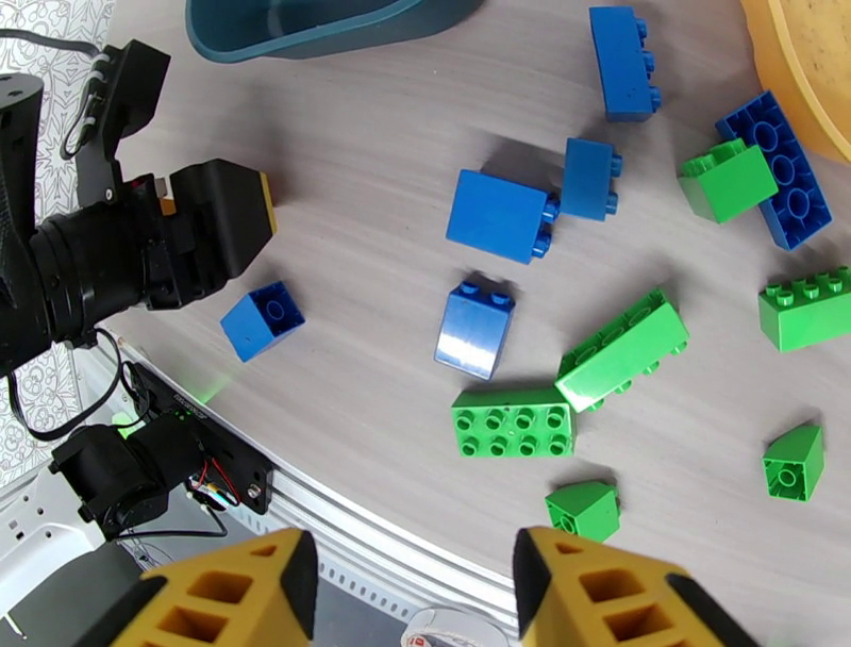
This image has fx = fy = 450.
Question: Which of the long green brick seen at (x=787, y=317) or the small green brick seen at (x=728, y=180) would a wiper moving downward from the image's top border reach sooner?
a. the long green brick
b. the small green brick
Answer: b

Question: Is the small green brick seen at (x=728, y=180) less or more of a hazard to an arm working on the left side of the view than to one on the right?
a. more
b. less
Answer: b

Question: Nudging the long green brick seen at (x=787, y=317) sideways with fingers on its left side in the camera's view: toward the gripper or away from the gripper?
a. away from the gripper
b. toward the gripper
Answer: a

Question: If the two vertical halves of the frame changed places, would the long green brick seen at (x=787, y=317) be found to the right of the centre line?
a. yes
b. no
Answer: b

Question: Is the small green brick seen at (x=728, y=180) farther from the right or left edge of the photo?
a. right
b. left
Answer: b

